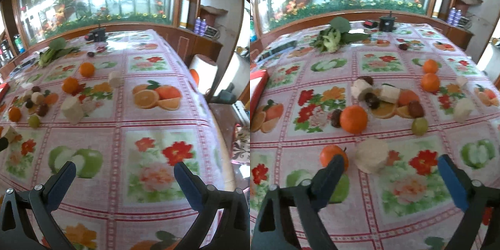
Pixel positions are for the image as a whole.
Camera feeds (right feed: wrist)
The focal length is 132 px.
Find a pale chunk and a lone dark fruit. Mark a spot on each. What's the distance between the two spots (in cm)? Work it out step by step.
Pale chunk: pixel (371, 156), depth ≈ 12.6 cm
Lone dark fruit: pixel (403, 46), depth ≈ 32.5 cm
Difference across the image ≈ 24.5 cm
Depth difference = 32.5 - 12.6 = 19.9 cm
Distance = √(difference across the image² + depth difference²) = √(24.5² + 19.9²) = 31.6 cm
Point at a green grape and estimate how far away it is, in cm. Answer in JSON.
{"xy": [419, 126], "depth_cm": 16.8}
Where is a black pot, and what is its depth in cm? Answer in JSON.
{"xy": [387, 23], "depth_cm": 39.7}
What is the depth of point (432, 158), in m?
0.163
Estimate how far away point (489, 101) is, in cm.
25.1
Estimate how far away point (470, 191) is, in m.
0.062
